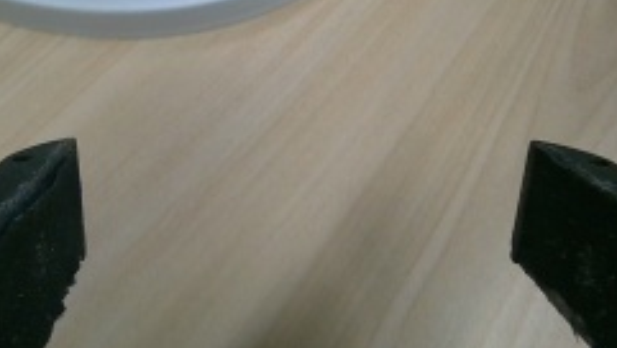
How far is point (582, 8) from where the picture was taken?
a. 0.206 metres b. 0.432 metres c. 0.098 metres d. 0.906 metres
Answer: a
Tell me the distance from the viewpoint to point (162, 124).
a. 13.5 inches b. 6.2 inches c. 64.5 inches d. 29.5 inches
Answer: b
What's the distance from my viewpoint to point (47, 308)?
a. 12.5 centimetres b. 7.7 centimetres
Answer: b
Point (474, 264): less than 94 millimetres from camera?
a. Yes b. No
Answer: b
